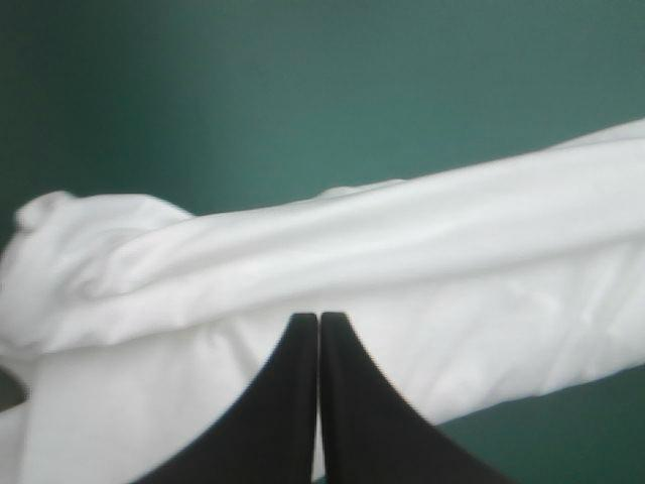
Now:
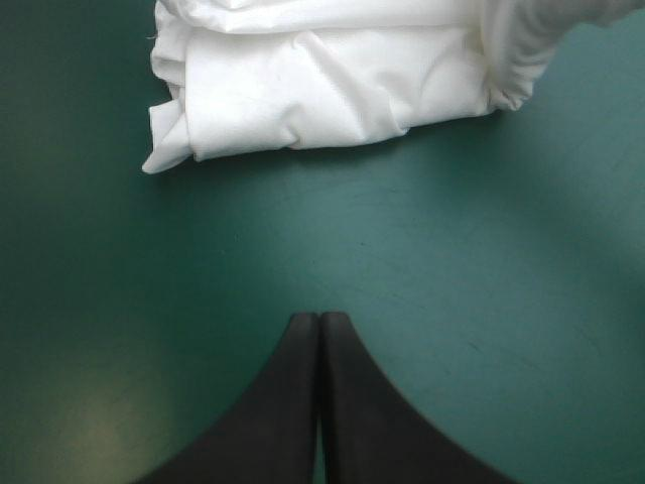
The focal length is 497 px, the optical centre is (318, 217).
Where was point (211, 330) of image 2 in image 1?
out of view
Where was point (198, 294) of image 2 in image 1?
out of view
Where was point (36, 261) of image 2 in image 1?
out of view
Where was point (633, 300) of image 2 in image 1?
out of view
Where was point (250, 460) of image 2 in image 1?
on the gripper
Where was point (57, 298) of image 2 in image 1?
out of view
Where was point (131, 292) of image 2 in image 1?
out of view
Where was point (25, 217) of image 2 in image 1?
out of view
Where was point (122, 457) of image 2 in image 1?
out of view
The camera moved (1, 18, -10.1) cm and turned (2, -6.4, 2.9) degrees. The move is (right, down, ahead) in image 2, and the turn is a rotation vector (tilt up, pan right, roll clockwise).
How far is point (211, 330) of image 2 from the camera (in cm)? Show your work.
In image 1: out of view, so can't triangulate
Depth by eye: about 32.5 cm
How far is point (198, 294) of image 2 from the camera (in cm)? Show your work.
In image 1: out of view, so can't triangulate
Depth by eye: about 33.0 cm
